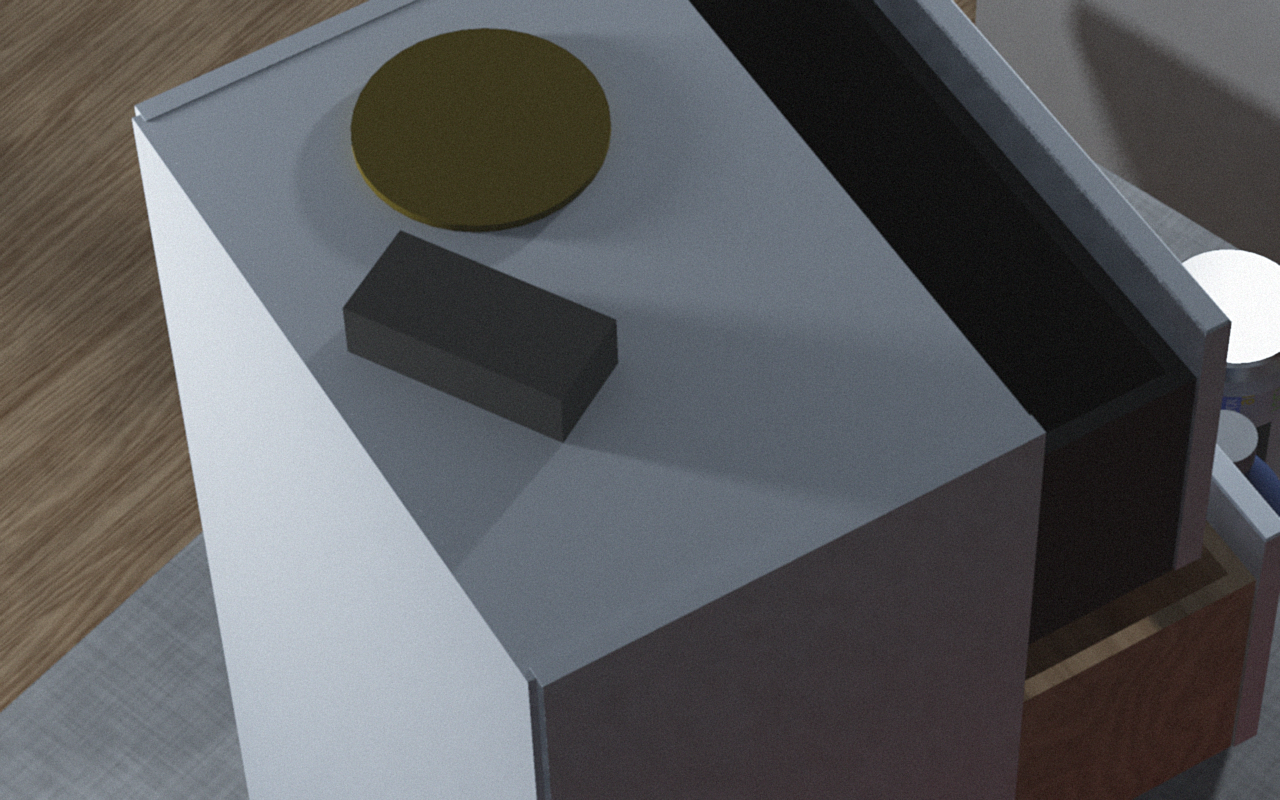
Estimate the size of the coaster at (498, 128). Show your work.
True span ~ 9.8 cm
Edges: (351, 139), (610, 121)
Span in pixels = sqrt((610 - 351)**2 + (139 - 121)**2) = 260 px
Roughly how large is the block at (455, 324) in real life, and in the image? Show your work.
True span ~ 9.5 cm
Edges: (361, 284), (601, 386)
Span in pixels = sqrt((601 - 361)**2 + (386 - 284)**2) = 261 px
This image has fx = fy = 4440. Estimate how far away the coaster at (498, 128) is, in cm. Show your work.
Depth = focal length * true span / span in pixels = 4440 * 9.8 / 260 = 167.4 cm
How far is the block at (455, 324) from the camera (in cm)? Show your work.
Depth = focal length * true span / span in pixels = 4440 * 9.5 / 261 = 161.6 cm
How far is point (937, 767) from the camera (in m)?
1.728
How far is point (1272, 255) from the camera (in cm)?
257.6
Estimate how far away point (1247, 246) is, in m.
2.587
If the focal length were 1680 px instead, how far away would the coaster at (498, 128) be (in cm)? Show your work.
Depth = focal length * true span / span in pixels = 1680 * 9.8 / 260 = 63.3 cm
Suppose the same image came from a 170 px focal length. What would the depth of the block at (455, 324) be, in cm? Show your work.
Depth = focal length * true span / span in pixels = 170 * 9.5 / 261 = 6.2 cm
